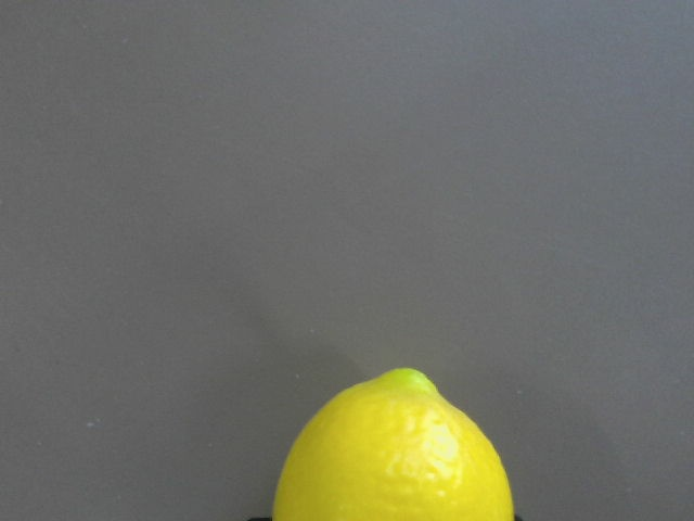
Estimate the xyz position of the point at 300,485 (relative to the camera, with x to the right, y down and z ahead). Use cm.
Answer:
(-1.1, 5.3, 12.1)

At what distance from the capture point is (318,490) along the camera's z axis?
0.383 feet

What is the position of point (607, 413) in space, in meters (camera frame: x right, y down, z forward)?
(0.094, 0.054, 0.182)

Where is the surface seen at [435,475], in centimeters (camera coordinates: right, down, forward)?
(1.9, 4.7, 11.2)

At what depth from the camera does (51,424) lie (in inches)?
6.67

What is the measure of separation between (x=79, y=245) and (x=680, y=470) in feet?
0.750

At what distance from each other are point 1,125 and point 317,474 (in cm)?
16.0

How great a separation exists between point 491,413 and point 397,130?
0.107m

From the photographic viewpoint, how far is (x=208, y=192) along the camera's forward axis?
17.8cm

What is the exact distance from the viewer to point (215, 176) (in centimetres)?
17.8

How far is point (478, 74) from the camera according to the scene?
0.612 feet

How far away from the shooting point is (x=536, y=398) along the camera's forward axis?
0.181 metres

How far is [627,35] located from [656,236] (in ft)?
0.254

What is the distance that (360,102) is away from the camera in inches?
7.21

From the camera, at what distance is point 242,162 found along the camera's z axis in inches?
7.05

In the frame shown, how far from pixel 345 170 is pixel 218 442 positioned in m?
0.104

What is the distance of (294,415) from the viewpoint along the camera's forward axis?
17.5 centimetres

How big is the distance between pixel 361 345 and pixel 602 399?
90 millimetres
